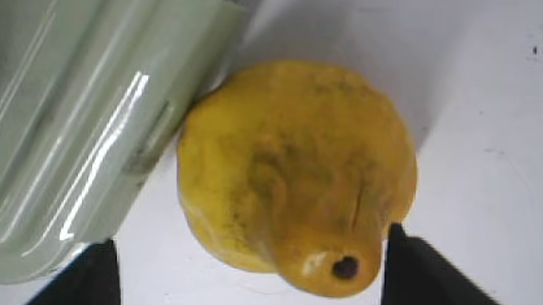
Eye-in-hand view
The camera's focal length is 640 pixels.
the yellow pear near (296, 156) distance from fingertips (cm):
5.0
